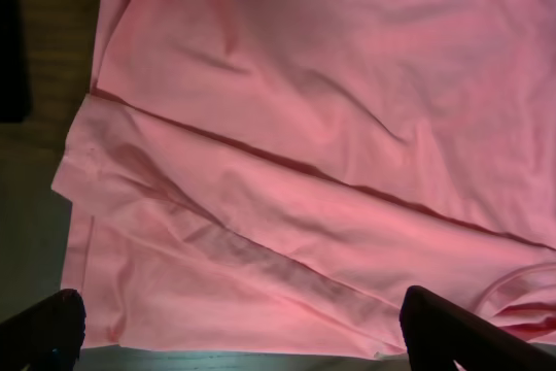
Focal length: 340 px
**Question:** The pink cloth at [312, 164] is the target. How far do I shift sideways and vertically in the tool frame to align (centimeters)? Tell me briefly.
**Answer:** It's 5.7 cm to the right and 2.3 cm down.

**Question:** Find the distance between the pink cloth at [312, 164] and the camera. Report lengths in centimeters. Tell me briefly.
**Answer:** Its depth is about 24.8 cm.

